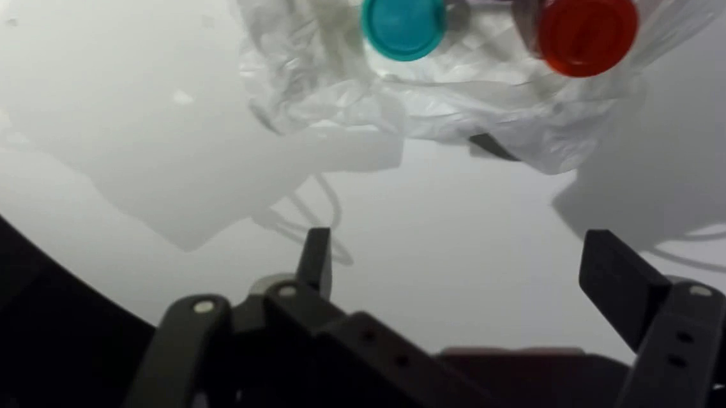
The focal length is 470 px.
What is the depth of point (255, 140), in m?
0.406
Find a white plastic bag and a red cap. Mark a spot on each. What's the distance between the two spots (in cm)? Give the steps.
White plastic bag: at (477, 89), depth ~ 32.2 cm
Red cap: at (587, 27), depth ~ 22.8 cm
Offset across the image ~ 3.4 cm
Depth offset = 32.2 - 22.8 = 9.4 cm
Straight-line distance = sqrt(offset across the image**2 + depth offset**2) = sqrt(3.4**2 + 9.4**2) = 10.0 cm
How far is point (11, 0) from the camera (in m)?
0.369
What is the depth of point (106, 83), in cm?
39.9
